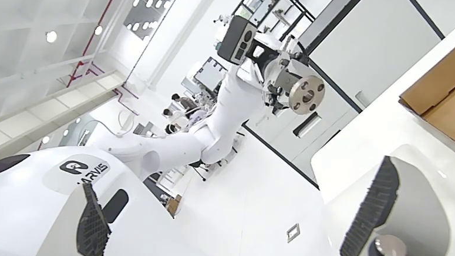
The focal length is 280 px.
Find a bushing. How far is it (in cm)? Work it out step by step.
Location: (306, 94)
Opposite edges: (292, 109), (321, 79)
Size in the image = √((321 − 292)² + (109 − 79)²) = 42 px
True size ≈ 5.6 cm
Distance = focal length × true size ÷ size in the image = 280 × 5.6 ÷ 42 = 37.3 cm
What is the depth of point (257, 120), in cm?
111.0
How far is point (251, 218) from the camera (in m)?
2.985
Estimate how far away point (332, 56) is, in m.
0.977
